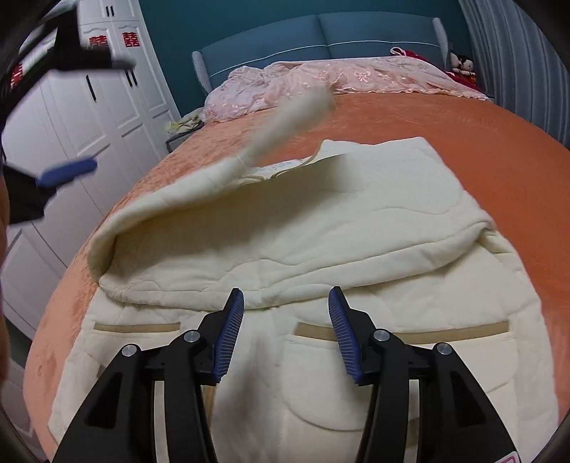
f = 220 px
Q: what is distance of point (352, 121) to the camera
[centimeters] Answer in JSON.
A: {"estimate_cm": 51.2}
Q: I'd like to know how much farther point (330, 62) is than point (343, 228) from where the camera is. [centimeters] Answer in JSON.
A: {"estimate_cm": 72.7}
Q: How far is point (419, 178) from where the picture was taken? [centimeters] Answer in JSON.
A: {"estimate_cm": 20.9}
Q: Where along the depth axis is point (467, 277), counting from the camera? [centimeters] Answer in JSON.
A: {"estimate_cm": 12.0}
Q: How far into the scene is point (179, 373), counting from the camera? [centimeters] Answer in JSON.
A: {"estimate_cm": 5.5}
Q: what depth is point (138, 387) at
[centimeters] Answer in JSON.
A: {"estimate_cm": 4.8}
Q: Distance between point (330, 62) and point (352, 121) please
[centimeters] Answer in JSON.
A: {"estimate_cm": 79.8}
